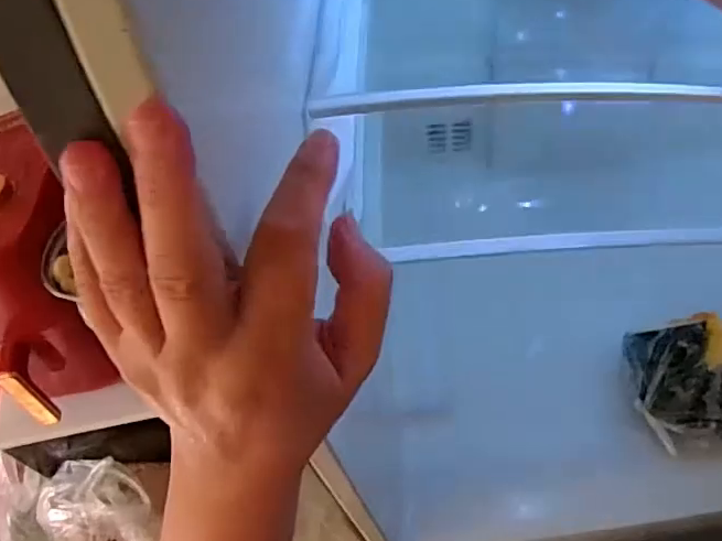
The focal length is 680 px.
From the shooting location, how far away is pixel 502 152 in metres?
0.802

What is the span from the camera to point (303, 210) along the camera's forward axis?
216mm

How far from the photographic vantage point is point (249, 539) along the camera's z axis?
26.1 cm

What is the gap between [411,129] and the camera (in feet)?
2.603
